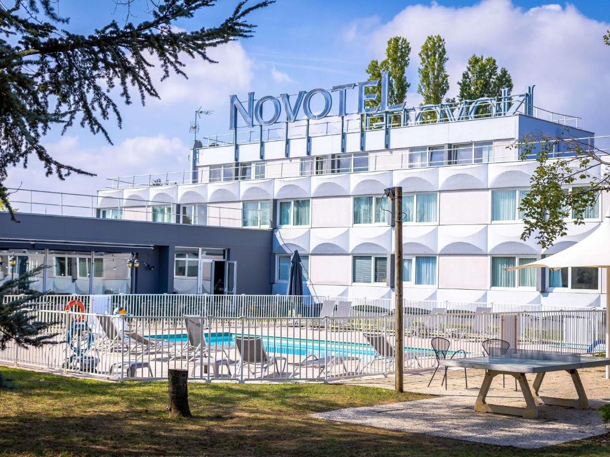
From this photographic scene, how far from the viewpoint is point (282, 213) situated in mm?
37031

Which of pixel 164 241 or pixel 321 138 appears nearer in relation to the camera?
pixel 164 241

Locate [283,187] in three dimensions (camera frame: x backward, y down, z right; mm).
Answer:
(-36500, -1994, -1047)

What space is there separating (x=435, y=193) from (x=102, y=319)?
19815 millimetres

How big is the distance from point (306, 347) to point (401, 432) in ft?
16.3

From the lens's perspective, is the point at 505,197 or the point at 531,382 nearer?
the point at 531,382

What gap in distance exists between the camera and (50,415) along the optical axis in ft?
32.3

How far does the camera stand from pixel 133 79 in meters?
8.07

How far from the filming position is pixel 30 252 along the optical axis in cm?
2839

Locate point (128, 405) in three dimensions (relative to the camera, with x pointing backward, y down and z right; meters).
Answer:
(-10.62, 2.48, -2.47)

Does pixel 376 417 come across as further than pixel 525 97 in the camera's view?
No

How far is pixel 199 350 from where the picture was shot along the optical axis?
631 inches

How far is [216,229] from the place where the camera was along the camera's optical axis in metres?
34.8

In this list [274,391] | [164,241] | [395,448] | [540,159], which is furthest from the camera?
[164,241]

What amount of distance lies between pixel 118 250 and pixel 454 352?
2004 cm

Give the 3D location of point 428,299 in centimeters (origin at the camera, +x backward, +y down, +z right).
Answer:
(-3198, 300, 522)

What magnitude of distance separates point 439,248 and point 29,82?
1033 inches

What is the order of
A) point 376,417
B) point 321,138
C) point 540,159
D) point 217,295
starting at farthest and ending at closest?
point 321,138 > point 217,295 > point 540,159 > point 376,417

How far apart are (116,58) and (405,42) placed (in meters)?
42.7

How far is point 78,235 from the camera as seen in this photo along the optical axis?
96.5ft

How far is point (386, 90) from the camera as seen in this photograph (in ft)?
127

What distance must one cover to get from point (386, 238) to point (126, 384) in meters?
21.4

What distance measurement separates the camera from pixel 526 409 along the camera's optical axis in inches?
402
